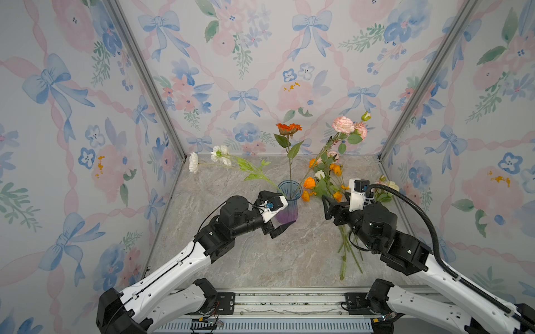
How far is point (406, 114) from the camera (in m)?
1.015
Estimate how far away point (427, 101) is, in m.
0.918
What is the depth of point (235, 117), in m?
1.075
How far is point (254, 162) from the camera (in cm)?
121.0
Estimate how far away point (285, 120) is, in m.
1.082
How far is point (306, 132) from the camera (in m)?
1.148
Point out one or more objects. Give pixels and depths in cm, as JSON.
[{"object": "pink carnation flower spray", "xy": [344, 129], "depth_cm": 70.3}, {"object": "white rose flower stem", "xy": [317, 174], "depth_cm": 110.6}, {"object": "white lisianthus flower stem", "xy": [221, 157], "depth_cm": 70.3}]
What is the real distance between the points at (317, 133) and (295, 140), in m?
0.129
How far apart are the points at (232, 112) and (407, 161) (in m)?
0.918
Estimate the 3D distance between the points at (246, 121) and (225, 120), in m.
0.109
